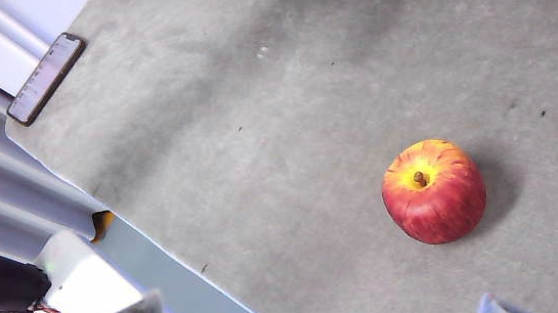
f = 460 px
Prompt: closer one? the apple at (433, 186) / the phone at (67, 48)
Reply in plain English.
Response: In the comparison between the apple at (433, 186) and the phone at (67, 48), the closer to the camera is the apple.

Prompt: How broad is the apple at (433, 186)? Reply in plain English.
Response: The apple at (433, 186) has a width of 7.4 centimetres.

